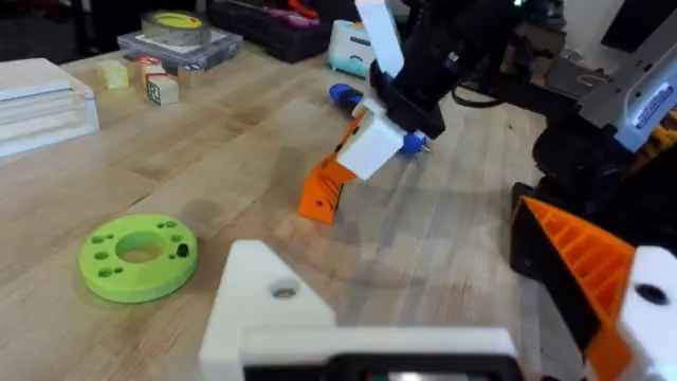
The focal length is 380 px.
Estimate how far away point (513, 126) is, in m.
0.786
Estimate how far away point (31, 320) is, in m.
0.275
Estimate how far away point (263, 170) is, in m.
0.481
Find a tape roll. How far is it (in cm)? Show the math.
Location: (175, 28)
Opposite edges: (142, 28), (208, 28)
Span in pixels = 208 - 142 = 66 px
Real span ≈ 10.8 cm
Distance = focal length × real span / span in pixels = 380 × 10.8 / 66 = 62.2 cm
